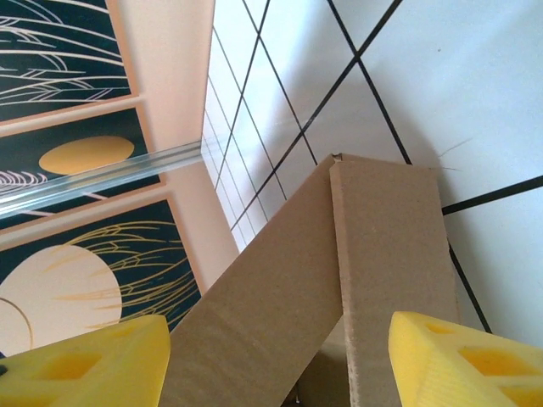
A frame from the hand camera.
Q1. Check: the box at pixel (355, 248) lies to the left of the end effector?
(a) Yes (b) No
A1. b

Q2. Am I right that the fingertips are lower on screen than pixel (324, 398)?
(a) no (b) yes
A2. a

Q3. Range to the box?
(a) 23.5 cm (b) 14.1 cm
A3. b

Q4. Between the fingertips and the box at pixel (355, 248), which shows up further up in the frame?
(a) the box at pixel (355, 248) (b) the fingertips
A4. a

